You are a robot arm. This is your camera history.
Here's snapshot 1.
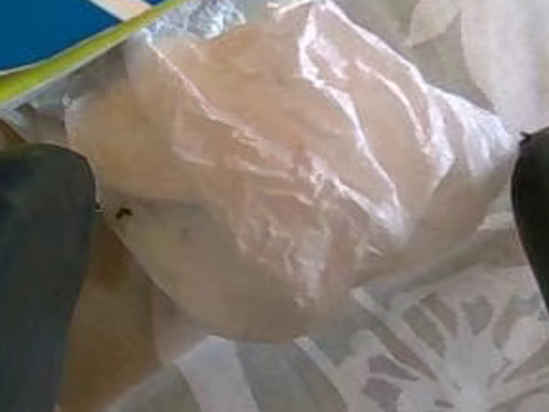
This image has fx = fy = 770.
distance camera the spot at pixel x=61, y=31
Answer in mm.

Looks like 103 mm.

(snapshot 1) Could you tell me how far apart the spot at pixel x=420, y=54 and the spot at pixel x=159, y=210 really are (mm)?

I get 59 mm.

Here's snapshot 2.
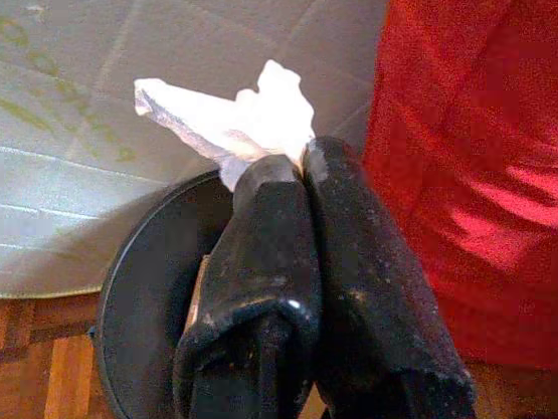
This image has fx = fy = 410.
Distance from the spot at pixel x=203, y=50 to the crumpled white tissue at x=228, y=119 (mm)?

Straight line: 190 mm.

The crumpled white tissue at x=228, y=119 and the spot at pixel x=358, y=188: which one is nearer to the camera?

The spot at pixel x=358, y=188 sits closer.

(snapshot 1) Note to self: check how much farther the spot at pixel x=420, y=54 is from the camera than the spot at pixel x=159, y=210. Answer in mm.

Around 32 mm, I think.

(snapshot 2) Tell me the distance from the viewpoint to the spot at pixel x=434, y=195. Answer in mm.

Estimated at 215 mm.

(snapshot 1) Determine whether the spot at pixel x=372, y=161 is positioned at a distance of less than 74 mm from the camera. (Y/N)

N

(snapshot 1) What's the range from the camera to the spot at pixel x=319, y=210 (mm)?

About 99 mm.

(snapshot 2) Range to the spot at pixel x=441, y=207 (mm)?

It's roughly 220 mm from the lens.

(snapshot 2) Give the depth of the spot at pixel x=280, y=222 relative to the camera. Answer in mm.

It's about 62 mm away.

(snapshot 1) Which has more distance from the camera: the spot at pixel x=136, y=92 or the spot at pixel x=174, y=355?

the spot at pixel x=174, y=355

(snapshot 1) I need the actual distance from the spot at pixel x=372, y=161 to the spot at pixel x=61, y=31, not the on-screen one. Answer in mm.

The distance is about 45 mm.

